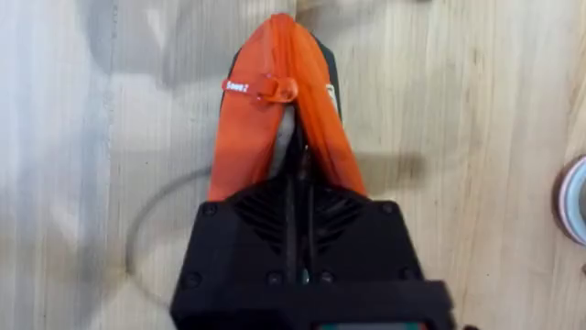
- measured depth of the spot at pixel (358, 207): 16.5cm
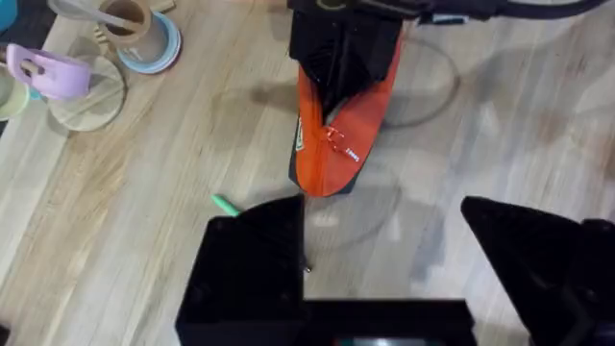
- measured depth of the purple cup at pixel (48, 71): 33.4cm
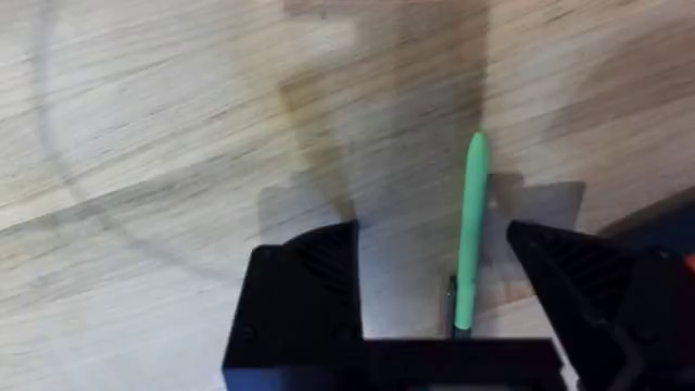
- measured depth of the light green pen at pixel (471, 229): 20.2cm
